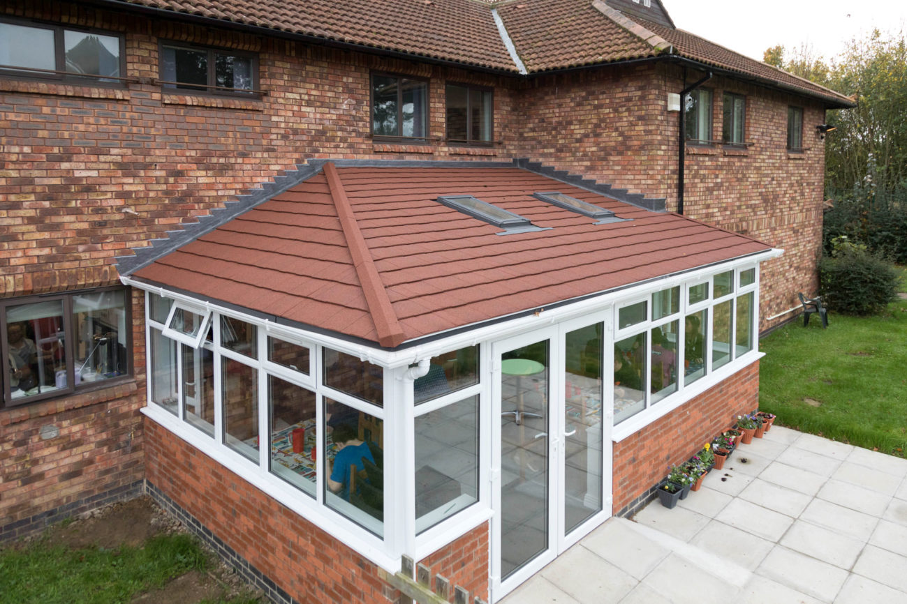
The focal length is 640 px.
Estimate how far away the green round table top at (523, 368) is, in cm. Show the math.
Endpoints: (501, 367), (544, 367)
True size ≈ 36.9 cm
Size in the image = 544 − 501 = 43 px
Distance = focal length × true size / size in the image = 640 × 36.9 / 43 = 549.2 cm
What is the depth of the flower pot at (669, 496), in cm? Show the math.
Endpoints: (667, 481), (667, 508)
True size ≈ 29.9 cm
Size in the image = 508 − 481 = 27 px
Distance = focal length × true size / size in the image = 640 × 29.9 / 27 = 708.7 cm
